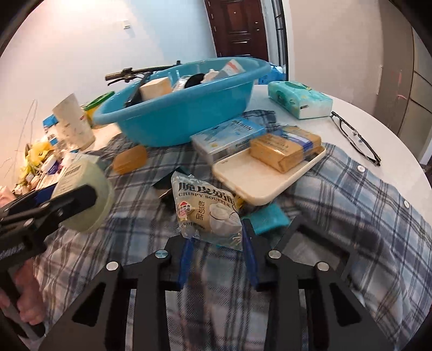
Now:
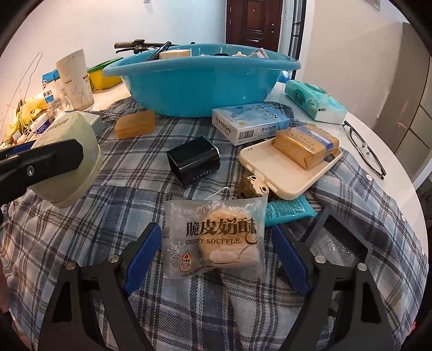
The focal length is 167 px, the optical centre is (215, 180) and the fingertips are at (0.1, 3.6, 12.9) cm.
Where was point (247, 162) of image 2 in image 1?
[220, 175]
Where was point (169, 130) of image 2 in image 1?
[159, 160]
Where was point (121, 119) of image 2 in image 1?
[119, 156]
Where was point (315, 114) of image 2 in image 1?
[298, 112]
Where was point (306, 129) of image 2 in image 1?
[283, 133]
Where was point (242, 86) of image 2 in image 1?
[217, 107]
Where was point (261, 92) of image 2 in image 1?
[238, 106]
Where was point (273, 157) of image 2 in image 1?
[247, 166]
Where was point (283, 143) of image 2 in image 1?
[258, 151]
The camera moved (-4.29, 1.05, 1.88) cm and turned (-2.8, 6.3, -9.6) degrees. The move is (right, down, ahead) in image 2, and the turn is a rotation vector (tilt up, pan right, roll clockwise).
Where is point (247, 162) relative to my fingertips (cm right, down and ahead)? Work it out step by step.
Match in image 1: (220, 175)
Lens distortion: small
Corrected for the turn = (220, 175) rotated by (2.8, -6.3, 9.6) degrees = (203, 166)
Parallax in x = 203 − 247 = -44 px
Pixels from centre = 203 − 215 = -12 px
Depth = (focal length × move right − pixels from centre × move ahead) ÷ parallax = (167 × (-4.29) − (-12) × 1.88) ÷ (-44) = (-716.43 − (-22.56)) ÷ (-44) = -693.87 ÷ (-44) = 15.8 cm
Right of the camera = (x − centre x) × depth ÷ focal length = (247 − 215) × 15.8 ÷ 167 = 3.0 cm
Down from the camera = (y − centre y) × depth ÷ focal length = (162 − 180) × 15.8 ÷ 167 = -1.7 cm
Offset = (right, down, depth) − fingertips = (3.0, -1.7, 15.8) − (0.1, 3.6, 12.9) = (2.9, -5.3, 2.9) cm
Between the fingers? no
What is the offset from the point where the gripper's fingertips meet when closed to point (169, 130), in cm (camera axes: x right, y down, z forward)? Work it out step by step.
Match in image 1: (159, 160)
Lens distortion: small
Corrected for the turn = (159, 160) rotated by (2.8, -6.3, 9.6) degrees = (142, 139)
Parallax in x = 142 − 169 = -27 px
Pixels from centre = 142 − 215 = -73 px
Depth = (focal length × move right − pixels from centre × move ahead) ÷ parallax = (167 × (-4.29) − (-73) × 1.88) ÷ (-27) = (-716.43 − (-137.24)) ÷ (-27) = -579.19 ÷ (-27) = 21.5 cm
Right of the camera ≈ -6.2 cm
Down from the camera ≈ -6.9 cm
Offset = (right, down, depth) − fingertips = (-6.2, -6.9, 21.5) − (0.1, 3.6, 12.9) = (-6.3, -10.5, 8.6) cm
Between the fingers? no
